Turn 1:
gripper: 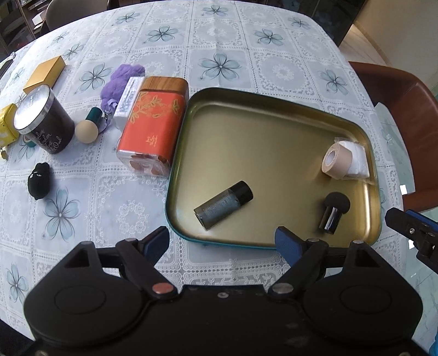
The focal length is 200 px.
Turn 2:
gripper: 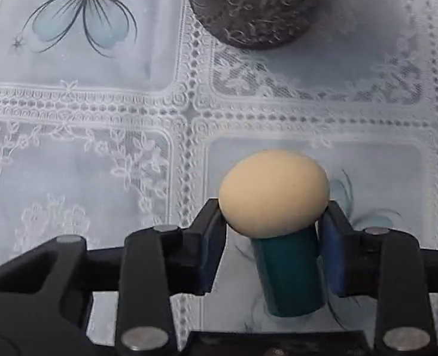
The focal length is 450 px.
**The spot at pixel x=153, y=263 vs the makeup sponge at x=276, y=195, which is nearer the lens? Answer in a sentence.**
The spot at pixel x=153, y=263 and the makeup sponge at x=276, y=195 differ in depth, and the closer of them is the spot at pixel x=153, y=263.

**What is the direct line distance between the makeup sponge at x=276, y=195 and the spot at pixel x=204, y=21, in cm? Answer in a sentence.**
The real-world distance between the makeup sponge at x=276, y=195 and the spot at pixel x=204, y=21 is approximately 10.9cm.

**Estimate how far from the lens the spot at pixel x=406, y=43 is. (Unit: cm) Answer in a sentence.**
Relative to the camera, the spot at pixel x=406, y=43 sits at a depth of 21.6cm.

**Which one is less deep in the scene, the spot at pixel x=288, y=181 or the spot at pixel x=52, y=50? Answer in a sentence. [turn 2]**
For the spot at pixel x=288, y=181 versus the spot at pixel x=52, y=50, closer to the camera is the spot at pixel x=288, y=181.

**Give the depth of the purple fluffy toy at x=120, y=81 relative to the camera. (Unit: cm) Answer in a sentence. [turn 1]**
The image puts the purple fluffy toy at x=120, y=81 at a depth of 26.2cm.

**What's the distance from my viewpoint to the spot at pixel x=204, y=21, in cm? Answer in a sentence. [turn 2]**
The range from the camera to the spot at pixel x=204, y=21 is 20.8cm.

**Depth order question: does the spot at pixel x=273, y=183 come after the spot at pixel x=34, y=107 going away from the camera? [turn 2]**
No.

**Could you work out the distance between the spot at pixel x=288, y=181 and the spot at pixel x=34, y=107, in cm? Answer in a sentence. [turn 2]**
The vector from the spot at pixel x=288, y=181 to the spot at pixel x=34, y=107 has a length of 14.1cm.

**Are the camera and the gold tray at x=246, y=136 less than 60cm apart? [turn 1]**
Yes.

